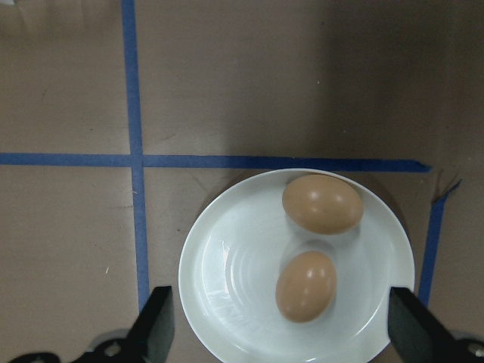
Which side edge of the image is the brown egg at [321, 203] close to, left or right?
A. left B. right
B
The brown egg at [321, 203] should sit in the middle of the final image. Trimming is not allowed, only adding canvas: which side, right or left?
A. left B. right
B
